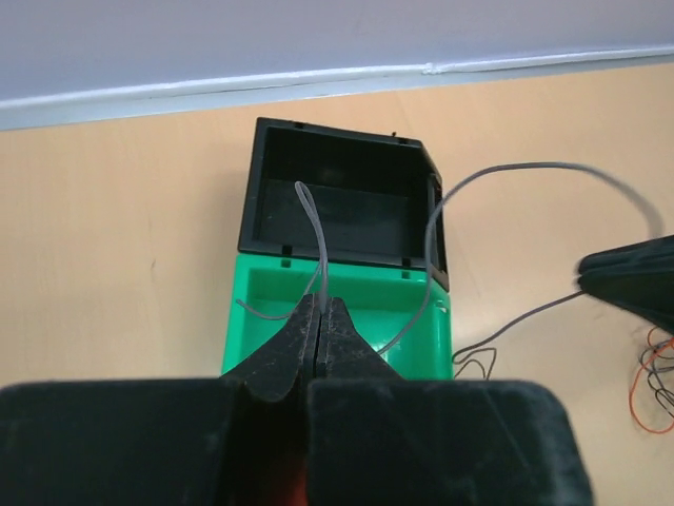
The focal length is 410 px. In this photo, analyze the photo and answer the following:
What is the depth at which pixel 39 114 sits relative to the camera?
1.268 ft

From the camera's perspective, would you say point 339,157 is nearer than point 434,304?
No

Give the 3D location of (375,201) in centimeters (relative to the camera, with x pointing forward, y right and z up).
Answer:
(41.1, 3.5, 5.7)

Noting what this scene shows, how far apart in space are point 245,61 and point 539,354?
41.5 centimetres

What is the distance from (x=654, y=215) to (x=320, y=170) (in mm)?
405

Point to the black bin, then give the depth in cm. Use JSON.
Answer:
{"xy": [249, 190], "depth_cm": 30.7}

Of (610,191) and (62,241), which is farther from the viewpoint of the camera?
(610,191)

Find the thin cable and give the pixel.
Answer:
(319, 242)

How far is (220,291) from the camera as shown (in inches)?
13.98

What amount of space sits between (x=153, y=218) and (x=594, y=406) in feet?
1.451

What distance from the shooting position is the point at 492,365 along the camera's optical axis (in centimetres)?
37.8

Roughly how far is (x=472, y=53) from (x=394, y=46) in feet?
0.369

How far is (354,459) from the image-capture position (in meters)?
0.030

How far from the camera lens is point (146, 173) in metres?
0.381

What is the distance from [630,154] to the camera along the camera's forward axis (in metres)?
0.512

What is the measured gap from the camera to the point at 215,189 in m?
0.388

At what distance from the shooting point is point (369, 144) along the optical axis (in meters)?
0.351

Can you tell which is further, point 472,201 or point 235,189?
point 472,201

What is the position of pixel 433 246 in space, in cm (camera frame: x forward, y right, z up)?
(36.4, 8.2, 1.1)
